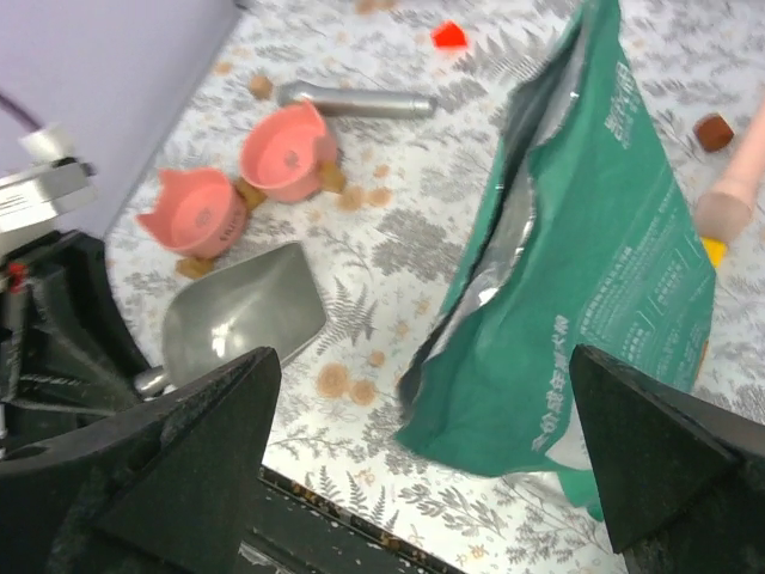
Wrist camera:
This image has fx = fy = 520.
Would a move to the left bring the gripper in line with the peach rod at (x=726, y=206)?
no
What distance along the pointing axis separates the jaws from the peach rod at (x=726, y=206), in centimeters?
~29.0 cm
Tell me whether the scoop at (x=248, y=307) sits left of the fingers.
yes
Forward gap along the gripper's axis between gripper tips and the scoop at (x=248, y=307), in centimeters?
~14.2 cm
